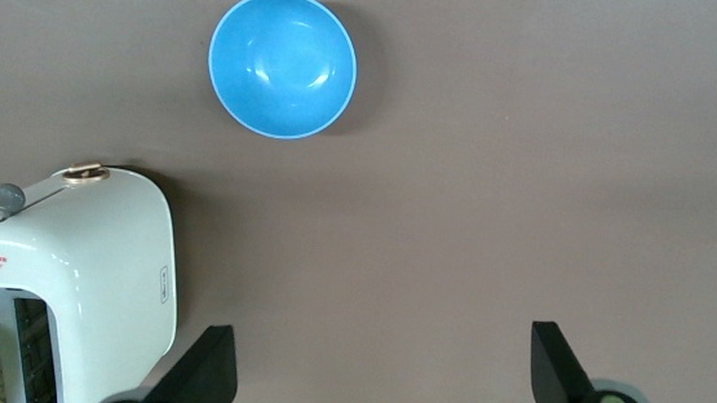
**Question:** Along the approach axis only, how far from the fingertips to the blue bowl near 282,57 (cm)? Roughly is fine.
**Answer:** 34 cm.

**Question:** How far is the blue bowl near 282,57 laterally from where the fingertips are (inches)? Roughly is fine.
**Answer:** 5 in left.

